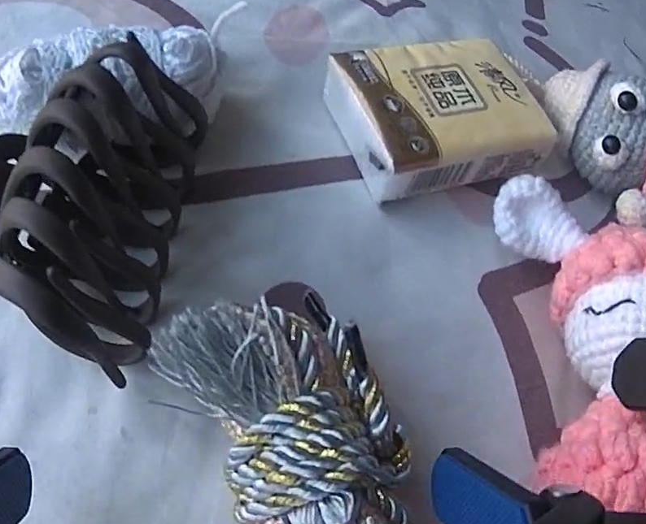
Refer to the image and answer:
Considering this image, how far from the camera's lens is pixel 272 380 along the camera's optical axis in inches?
5.79

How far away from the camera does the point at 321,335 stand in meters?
0.160

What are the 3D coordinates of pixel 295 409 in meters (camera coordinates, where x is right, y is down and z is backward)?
(-0.006, 0.036, -0.144)

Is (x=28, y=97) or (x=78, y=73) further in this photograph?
(x=28, y=97)

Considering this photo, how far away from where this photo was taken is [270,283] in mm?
193

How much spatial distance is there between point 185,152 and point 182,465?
0.321 ft

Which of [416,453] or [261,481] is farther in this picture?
[416,453]

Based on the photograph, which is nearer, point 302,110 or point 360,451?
point 360,451

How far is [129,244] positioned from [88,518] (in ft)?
0.273

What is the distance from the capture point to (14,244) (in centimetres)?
13.0

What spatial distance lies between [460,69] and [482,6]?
94mm

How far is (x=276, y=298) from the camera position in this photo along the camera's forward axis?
0.626 ft

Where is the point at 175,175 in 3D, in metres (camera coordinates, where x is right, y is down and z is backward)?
(-0.048, -0.029, -0.194)

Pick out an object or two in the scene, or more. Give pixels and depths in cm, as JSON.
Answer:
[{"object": "pale blue yarn ball", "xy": [102, 60], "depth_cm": 15.8}]

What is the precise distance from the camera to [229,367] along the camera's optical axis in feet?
0.469

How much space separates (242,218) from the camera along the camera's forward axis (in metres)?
0.201

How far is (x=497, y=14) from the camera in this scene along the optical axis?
0.937 ft
